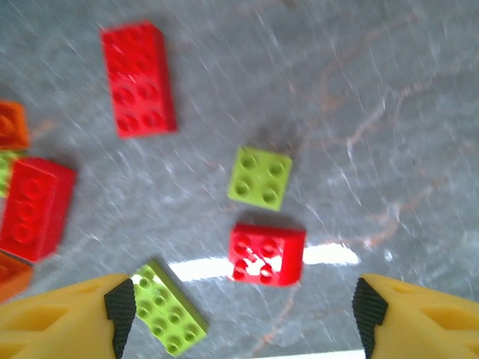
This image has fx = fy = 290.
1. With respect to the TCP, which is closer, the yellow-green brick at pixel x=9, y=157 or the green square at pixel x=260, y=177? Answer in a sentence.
The green square is the closer one.
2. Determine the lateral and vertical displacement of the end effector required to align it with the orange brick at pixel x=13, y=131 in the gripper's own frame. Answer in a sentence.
Go 15.6 cm to the left and 1.4 cm up.
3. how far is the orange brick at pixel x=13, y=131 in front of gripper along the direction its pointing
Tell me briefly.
Approximately 12.2 cm.
